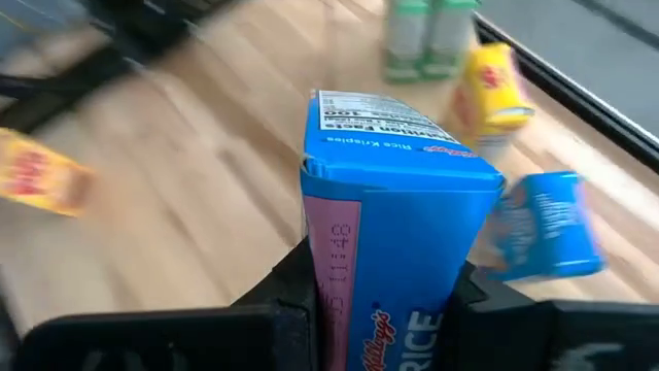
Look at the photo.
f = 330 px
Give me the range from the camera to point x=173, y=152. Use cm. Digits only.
48.7
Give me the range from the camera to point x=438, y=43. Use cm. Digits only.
37.9
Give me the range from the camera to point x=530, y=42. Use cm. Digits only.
48.1
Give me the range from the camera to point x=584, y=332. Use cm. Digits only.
3.6
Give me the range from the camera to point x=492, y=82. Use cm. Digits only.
28.1
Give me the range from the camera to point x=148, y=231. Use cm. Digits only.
44.8
